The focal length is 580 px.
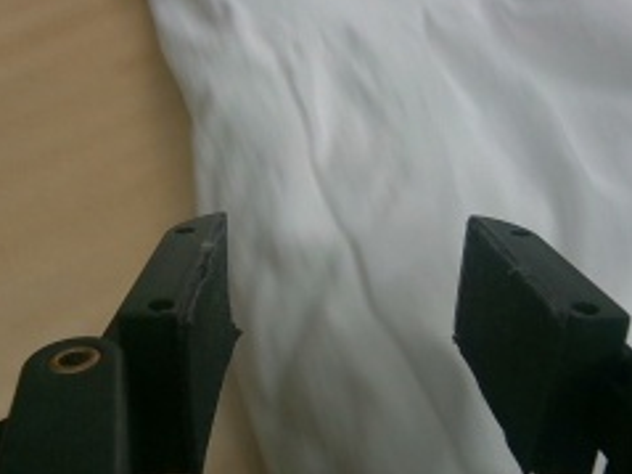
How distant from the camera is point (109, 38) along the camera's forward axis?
0.805ft

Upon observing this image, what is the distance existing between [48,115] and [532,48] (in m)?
0.197

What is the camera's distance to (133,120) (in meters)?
0.217

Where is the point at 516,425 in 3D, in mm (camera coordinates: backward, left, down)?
(-85, -29, 28)

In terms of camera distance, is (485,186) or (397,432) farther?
(485,186)

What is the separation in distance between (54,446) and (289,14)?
0.225 meters

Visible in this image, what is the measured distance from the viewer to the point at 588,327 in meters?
0.074

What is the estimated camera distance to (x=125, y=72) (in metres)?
0.233

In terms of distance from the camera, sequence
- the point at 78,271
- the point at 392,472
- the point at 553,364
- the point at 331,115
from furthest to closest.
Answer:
the point at 331,115, the point at 78,271, the point at 392,472, the point at 553,364

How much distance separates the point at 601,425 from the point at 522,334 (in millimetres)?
15

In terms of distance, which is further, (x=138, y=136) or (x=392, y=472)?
(x=138, y=136)

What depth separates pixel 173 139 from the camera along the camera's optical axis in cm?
21.2

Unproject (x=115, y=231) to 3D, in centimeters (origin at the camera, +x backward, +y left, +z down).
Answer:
(-18.7, 6.6, -0.2)

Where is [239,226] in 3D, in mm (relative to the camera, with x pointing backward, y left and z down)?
(-186, 25, -3)

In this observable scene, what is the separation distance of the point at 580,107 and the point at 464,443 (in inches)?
5.60

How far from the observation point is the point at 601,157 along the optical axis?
20.8 centimetres

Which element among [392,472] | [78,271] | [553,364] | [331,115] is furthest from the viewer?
[331,115]

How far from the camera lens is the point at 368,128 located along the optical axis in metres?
0.212

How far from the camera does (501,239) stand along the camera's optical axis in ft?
0.323

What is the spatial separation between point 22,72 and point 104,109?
0.147 ft

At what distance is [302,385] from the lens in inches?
6.24

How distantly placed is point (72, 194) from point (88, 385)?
14.7cm
